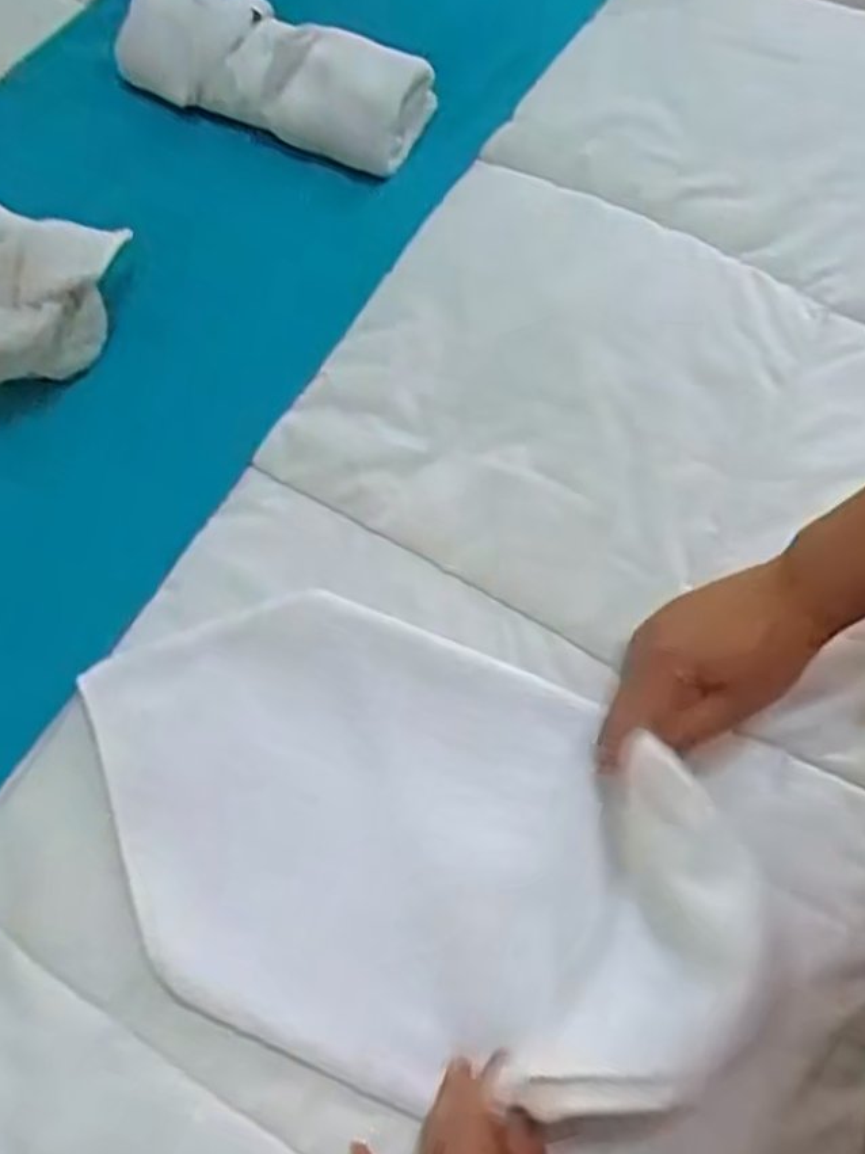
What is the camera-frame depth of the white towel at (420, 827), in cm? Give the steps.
Opposite edges: (78, 684), (757, 996)
Actual size across the line of sight: about 37.0 cm
Apparent size = sqrt((757 - 78)^2 + (996 - 684)^2) = 747 px
Focal length: about 1000 px
Distance from the camera = focal length * actual size / apparent size = 1000 * 37.0 / 747 = 49.5 cm
